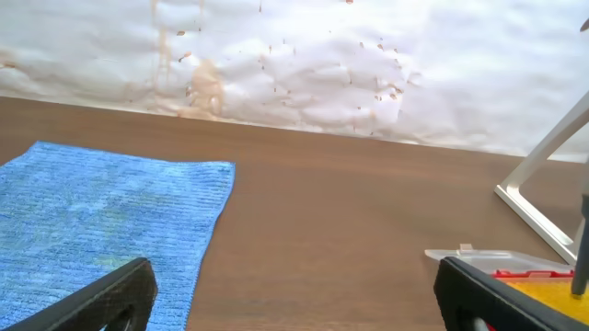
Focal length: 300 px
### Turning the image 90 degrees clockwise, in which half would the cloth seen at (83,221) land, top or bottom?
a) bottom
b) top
b

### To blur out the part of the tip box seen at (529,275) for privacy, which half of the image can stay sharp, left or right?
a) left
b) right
a

